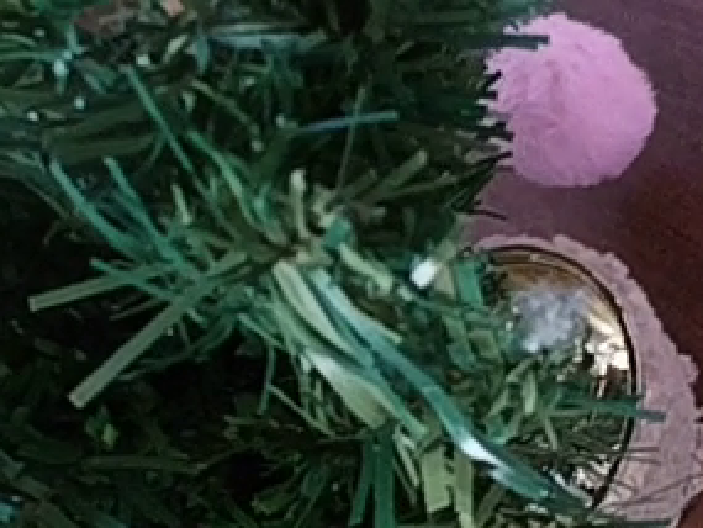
### How far away does the point at column 193, row 336 sit from the point where this was shot? Roughly is fine. Tell me briefly.
Close to 11 cm.

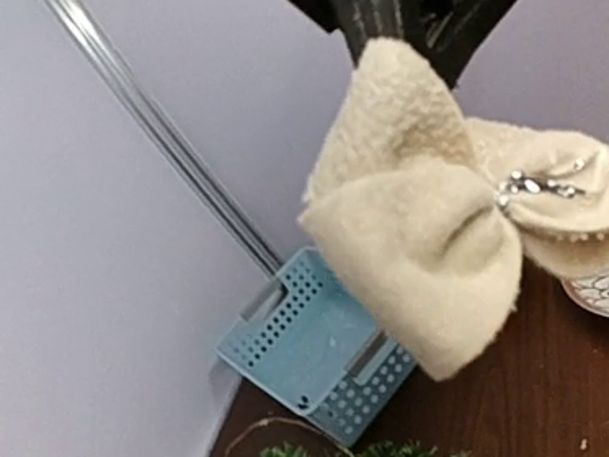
### How far away does the point at column 521, row 211 sit from the point where this was shot? Roughly is fine. Tell me briefly.
Close to 11 cm.

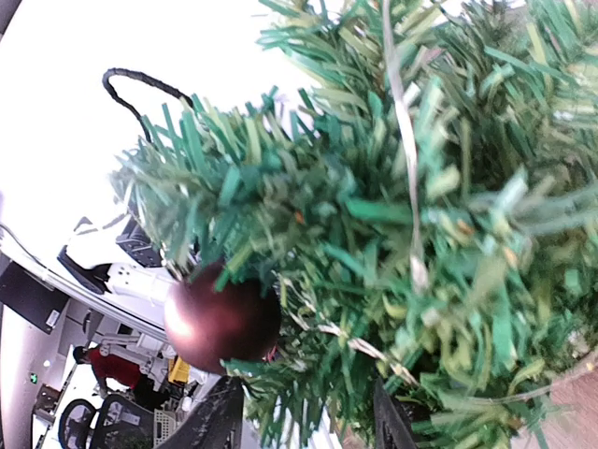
### How far away does the point at column 197, row 430 sit from the point where this was shot? Roughly is fine. Tell me briefly.
Close to 6 cm.

